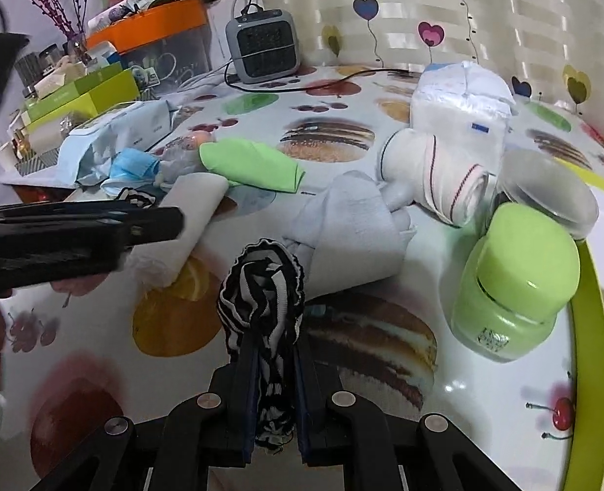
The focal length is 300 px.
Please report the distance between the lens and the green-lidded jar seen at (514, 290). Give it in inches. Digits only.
3.6
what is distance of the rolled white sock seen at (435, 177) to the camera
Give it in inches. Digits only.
6.6
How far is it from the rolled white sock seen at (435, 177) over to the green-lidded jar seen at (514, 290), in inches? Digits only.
3.8
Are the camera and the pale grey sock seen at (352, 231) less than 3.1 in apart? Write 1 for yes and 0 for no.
0
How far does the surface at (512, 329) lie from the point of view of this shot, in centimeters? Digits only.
9.8
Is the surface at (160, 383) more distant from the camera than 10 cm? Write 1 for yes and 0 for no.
1
